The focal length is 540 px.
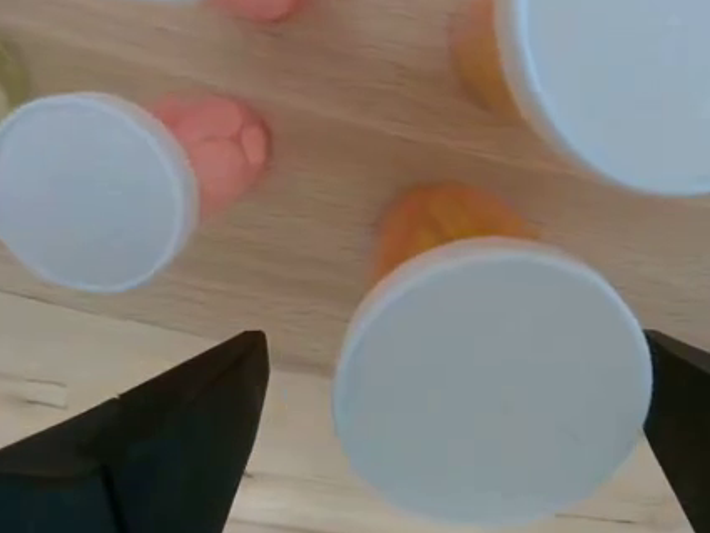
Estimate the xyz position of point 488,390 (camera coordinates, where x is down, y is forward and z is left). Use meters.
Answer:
(0.020, 0.084, -0.021)

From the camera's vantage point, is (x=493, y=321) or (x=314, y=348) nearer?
(x=493, y=321)

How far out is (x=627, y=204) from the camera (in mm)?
195

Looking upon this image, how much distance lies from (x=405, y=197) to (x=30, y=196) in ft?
0.407

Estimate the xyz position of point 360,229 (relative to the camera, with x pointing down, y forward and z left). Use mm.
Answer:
(-14, 199, -2)

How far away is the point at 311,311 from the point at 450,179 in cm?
7.2

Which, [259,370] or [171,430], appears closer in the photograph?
[171,430]

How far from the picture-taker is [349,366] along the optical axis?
82 mm

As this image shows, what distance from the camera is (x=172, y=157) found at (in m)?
0.088

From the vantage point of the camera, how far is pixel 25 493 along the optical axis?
4.9cm

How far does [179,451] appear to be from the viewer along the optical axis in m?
0.073

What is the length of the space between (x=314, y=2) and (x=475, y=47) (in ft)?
0.181

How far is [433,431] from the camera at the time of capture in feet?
0.282

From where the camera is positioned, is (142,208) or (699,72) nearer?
(699,72)

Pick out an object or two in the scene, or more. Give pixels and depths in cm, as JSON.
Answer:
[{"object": "orange bottle", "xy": [493, 396], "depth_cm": 8.4}]

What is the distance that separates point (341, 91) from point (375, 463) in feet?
0.439

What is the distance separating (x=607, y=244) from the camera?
0.655 feet

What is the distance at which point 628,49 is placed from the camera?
6.8 centimetres
